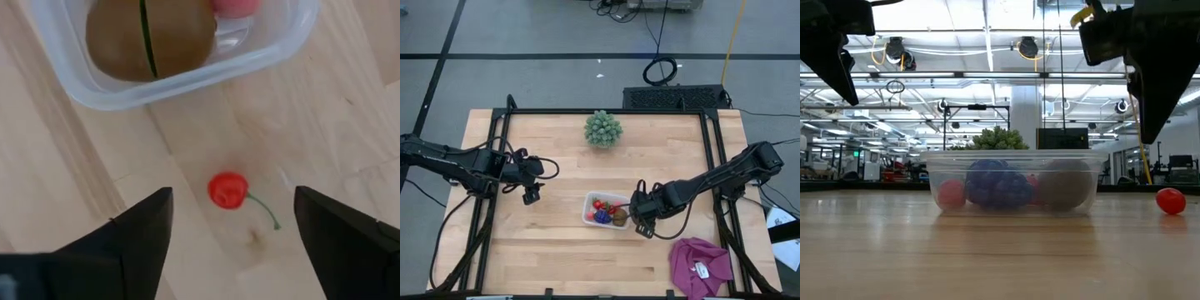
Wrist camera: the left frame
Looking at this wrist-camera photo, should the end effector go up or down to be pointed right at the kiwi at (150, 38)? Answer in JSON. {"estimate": "up"}
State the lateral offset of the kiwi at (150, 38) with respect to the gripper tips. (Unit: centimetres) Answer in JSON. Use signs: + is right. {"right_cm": -3.8}
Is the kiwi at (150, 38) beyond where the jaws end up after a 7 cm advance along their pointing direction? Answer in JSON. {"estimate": false}
